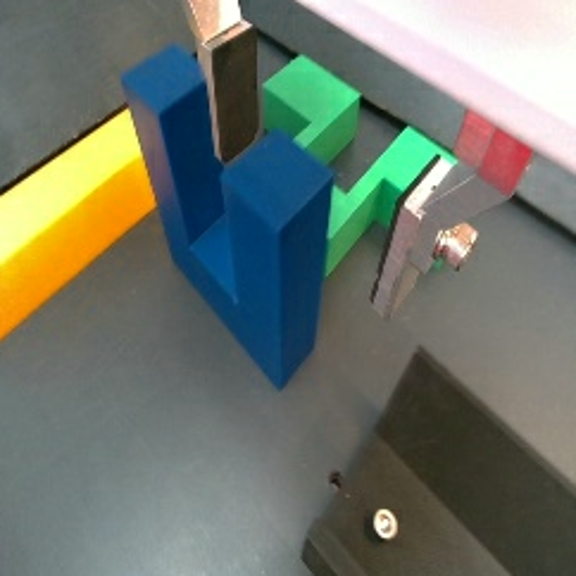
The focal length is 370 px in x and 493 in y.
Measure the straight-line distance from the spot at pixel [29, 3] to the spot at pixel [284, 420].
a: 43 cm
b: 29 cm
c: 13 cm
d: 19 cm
b
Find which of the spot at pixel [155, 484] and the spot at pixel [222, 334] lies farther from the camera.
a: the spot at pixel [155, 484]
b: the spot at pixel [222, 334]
b
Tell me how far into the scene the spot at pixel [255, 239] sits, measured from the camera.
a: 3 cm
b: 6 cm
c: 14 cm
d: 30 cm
c
